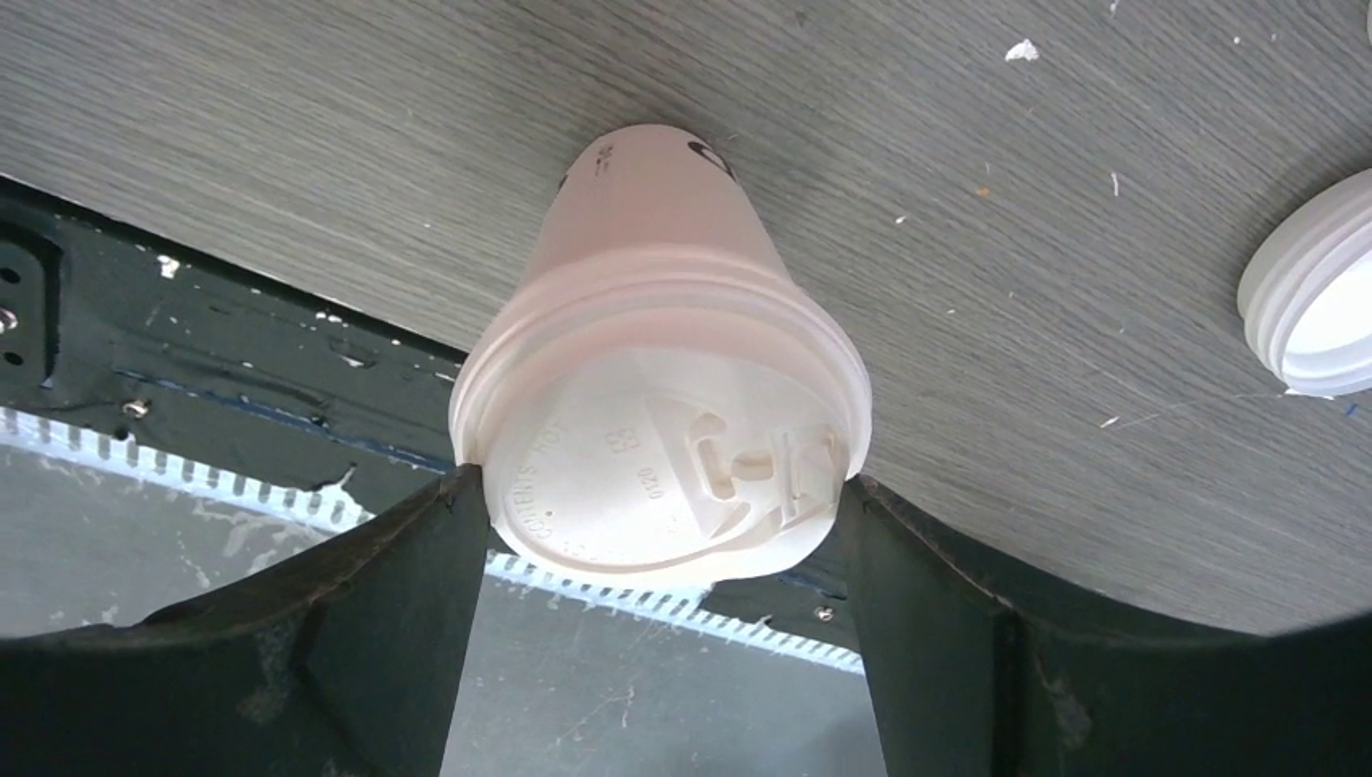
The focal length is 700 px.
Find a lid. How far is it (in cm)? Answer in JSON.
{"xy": [1308, 275], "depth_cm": 24.3}
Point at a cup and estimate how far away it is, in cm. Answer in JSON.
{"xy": [659, 411], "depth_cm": 13.3}
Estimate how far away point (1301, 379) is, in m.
0.270
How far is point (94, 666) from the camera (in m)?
0.047
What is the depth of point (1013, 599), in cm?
7.8
